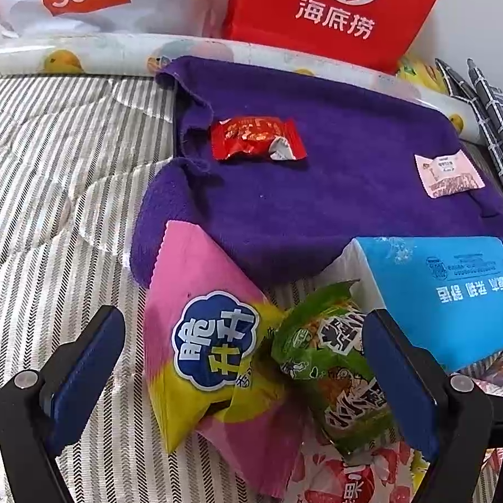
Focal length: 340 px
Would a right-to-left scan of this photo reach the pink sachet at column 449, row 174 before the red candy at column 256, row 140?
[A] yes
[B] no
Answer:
A
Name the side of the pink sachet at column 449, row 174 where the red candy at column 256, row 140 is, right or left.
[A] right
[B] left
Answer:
B
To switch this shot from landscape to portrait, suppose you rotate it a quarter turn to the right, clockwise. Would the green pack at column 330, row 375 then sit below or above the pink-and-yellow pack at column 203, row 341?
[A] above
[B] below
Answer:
B
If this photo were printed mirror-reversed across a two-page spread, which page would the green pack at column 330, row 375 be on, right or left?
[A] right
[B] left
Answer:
B
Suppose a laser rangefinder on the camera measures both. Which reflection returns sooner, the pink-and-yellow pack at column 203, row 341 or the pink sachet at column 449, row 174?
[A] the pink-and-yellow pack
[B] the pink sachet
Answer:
A
